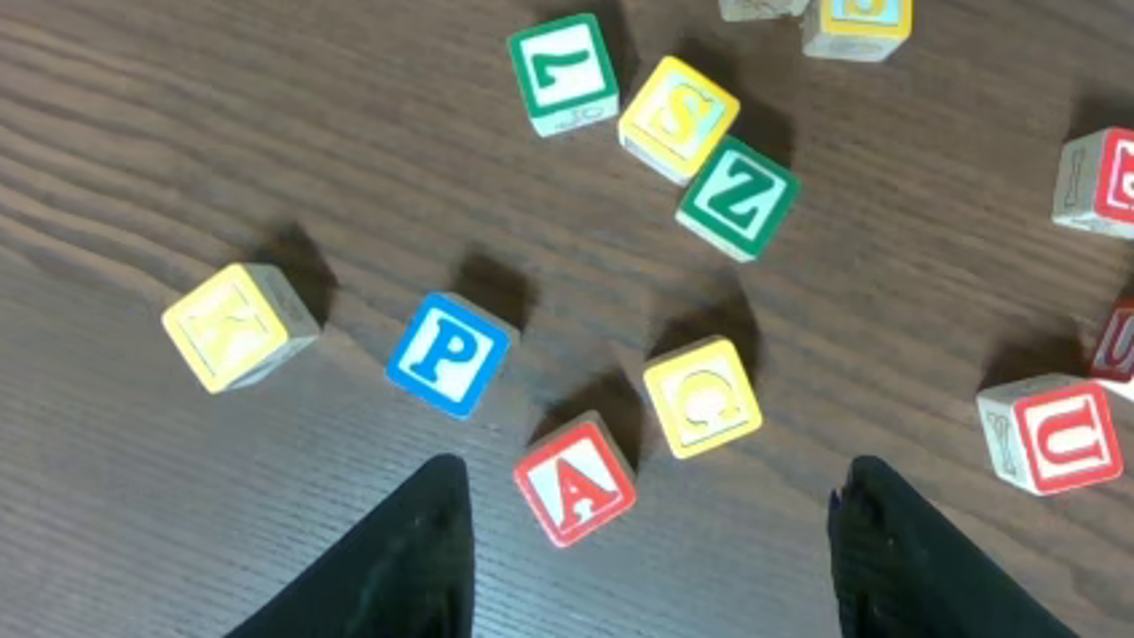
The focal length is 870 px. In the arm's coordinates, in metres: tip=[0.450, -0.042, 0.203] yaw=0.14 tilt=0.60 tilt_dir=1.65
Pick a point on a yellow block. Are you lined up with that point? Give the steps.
Yellow block: pixel (698, 381)
Where the gripper would land, going straight down: (617, 381)
Offset right in the image ≈ 0.025 m
Offset up in the image ≈ 0.001 m
Image right, in the arm's axes = (cos(yaw), sin(yaw)) = (cos(0.14), sin(0.14)) = (0.990, 0.140)
Image up, in the arm's axes = (-sin(yaw), cos(yaw)) = (-0.140, 0.990)
Move = offset right × image right + offset up × image up = 0.025 × (0.990, 0.140) + 0.001 × (-0.140, 0.990) = (0.025, 0.004) m
Goal = tip + move = (0.450, -0.042) + (0.025, 0.004) = (0.475, -0.038) m
Length of the move = √(0.025² + 0.004²) = 0.025 m
Lined up (within 0.02 m)? 0.025 ≥ 0.02, so no
